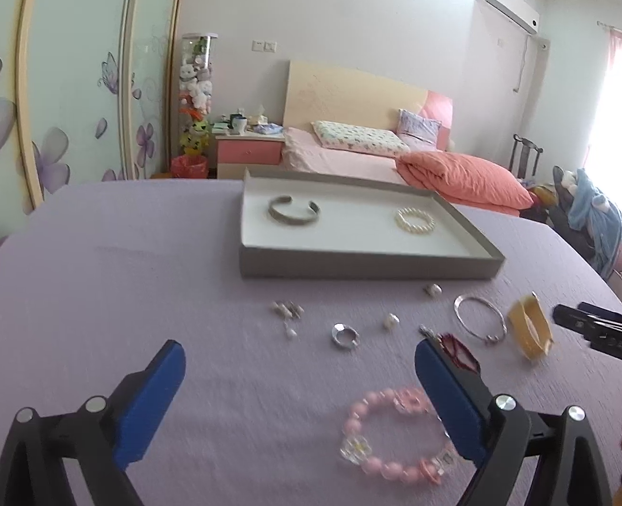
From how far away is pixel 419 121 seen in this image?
2.10 metres

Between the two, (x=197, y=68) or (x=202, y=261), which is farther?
(x=197, y=68)

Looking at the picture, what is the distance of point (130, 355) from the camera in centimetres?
17.5

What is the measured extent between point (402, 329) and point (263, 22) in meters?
2.28

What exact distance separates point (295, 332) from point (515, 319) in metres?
0.24

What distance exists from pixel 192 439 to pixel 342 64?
240.7cm

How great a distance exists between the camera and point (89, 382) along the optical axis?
146 mm

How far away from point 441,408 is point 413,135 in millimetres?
2439

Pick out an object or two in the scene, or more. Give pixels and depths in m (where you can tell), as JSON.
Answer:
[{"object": "pink bead bracelet", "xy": [392, 437]}, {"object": "yellow watch", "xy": [529, 332], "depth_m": 0.230}, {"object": "pearl bracelet", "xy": [416, 218]}, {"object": "silver bangle", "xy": [481, 319]}, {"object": "ring", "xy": [344, 334]}, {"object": "dark red bead string", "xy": [459, 351]}]

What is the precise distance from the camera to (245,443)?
144 mm

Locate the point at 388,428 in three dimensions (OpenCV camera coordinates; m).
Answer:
(0.053, 0.116, 0.164)

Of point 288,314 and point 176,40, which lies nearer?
point 288,314

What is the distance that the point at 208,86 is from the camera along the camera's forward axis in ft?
5.61

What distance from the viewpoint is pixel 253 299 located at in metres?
0.25

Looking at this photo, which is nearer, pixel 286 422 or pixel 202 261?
pixel 286 422

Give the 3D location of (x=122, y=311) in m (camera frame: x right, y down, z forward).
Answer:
(-0.158, 0.048, 0.205)

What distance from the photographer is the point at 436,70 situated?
2.03 m

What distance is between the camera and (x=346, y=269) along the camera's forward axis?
0.28m
